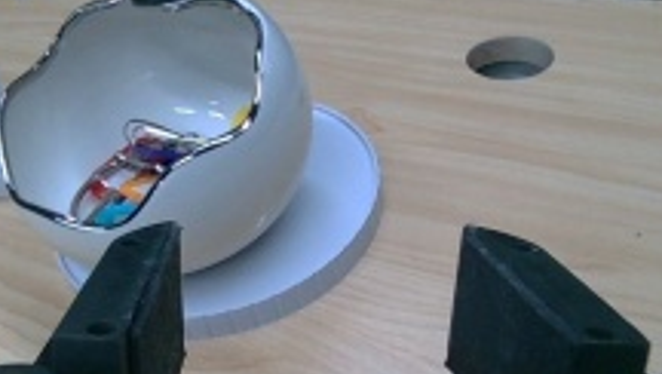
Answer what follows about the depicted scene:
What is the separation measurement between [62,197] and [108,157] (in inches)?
1.34

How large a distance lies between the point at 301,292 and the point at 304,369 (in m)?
0.035

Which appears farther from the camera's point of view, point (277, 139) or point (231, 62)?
point (231, 62)

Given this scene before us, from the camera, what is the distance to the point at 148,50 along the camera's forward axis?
12.75 inches

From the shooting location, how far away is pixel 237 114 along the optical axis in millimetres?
335

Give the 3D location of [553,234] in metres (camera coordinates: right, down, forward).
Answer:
(0.098, 0.022, 0.307)

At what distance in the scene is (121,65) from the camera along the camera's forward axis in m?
0.324

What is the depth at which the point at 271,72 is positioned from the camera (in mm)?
253

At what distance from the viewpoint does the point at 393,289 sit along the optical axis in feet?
0.957

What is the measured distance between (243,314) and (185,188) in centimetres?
7.0

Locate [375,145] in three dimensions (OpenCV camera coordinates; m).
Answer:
(0.023, -0.022, 0.372)

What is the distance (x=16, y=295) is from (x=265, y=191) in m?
0.153

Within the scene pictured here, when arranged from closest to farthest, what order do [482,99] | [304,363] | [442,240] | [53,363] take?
[53,363] → [304,363] → [442,240] → [482,99]

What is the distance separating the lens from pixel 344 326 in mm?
279

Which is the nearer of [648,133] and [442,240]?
[442,240]

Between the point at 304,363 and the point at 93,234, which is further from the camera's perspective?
the point at 304,363

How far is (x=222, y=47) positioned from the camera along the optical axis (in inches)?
12.48

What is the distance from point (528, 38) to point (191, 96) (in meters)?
0.220

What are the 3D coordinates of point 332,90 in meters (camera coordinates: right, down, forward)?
(0.000, -0.059, 0.420)

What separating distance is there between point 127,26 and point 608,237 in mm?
237

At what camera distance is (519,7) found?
0.466 metres

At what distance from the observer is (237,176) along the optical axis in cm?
24.3

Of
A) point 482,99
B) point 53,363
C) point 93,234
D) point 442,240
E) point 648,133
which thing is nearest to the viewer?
point 53,363
